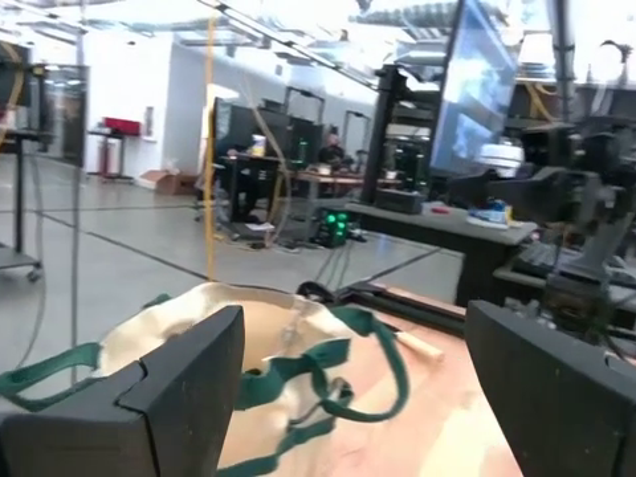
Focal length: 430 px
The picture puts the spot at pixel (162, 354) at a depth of 8 centimeters.
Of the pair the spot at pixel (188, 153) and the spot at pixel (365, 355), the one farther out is the spot at pixel (188, 153).
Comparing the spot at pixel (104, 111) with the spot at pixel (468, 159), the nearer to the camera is the spot at pixel (468, 159).
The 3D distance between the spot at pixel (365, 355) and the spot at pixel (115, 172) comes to 612 centimeters.
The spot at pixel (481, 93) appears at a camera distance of 124 centimeters.
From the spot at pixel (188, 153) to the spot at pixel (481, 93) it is 533 centimeters.
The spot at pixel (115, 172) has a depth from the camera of 591 centimeters.
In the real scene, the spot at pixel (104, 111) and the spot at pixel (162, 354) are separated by 662 centimeters, point to point.
